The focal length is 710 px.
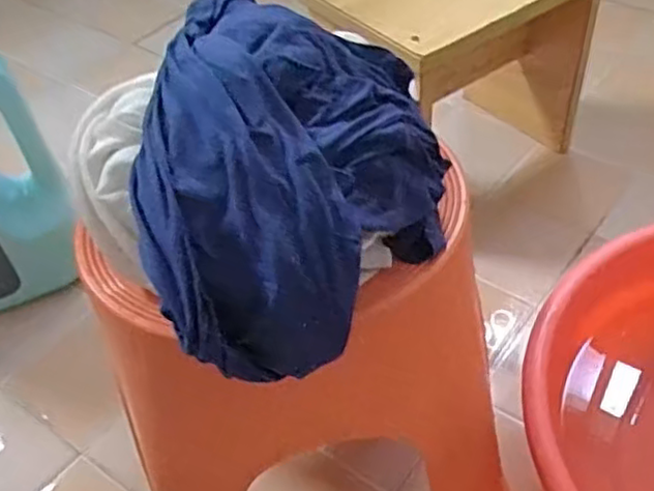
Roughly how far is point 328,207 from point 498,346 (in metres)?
0.489

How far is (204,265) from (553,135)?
2.592ft

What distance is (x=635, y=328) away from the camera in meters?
0.698

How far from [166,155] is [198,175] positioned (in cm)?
2.1

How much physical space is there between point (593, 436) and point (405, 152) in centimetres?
39.8

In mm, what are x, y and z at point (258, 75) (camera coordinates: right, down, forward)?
(-36, -92, 405)

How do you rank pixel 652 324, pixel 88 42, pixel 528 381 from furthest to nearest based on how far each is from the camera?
pixel 88 42
pixel 652 324
pixel 528 381

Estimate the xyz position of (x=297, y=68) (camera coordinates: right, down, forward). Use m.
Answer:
(-0.015, -0.098, 0.416)

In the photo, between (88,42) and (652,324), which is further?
(88,42)

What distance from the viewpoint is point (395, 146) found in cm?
41.6

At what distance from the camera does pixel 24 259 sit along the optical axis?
877mm

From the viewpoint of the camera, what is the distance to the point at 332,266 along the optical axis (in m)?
0.377

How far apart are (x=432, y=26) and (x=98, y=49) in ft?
3.561

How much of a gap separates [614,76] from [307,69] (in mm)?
868

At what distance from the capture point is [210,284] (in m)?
0.364

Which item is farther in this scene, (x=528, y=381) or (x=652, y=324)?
(x=652, y=324)

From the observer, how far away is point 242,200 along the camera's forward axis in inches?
14.76

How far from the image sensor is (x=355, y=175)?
1.300 feet

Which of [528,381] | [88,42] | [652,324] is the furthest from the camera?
[88,42]

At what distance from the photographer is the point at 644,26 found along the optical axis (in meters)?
1.183

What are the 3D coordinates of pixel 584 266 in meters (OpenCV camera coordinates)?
(0.247, 0.021, 0.659)

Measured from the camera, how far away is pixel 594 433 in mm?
656
